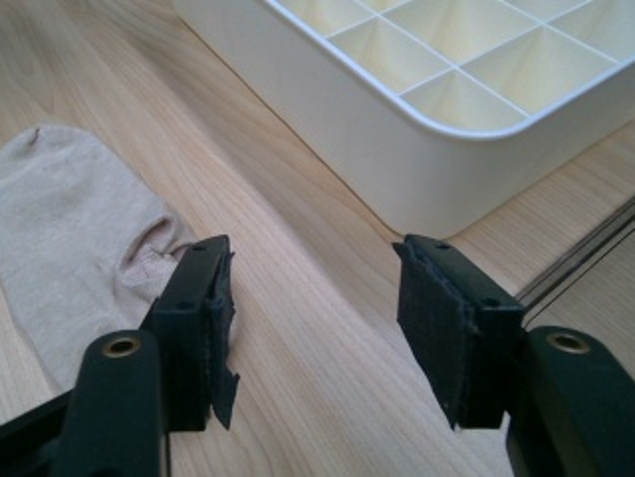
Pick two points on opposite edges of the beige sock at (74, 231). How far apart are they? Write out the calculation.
Real size ≈ 8.4 cm
Edge pixels: (6, 295), (136, 175)
Apparent size = √((136 − 6)² + (295 − 175)²) = 177 px
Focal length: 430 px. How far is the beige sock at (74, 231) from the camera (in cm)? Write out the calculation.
Depth = focal length × real size ÷ apparent size = 430 × 8.4 ÷ 177 = 20.4 cm
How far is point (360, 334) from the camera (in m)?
0.185
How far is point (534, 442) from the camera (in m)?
0.064
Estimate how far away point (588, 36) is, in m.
0.257
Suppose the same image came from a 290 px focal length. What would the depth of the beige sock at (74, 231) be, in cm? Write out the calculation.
Depth = focal length × real size ÷ apparent size = 290 × 8.4 ÷ 177 = 13.8 cm
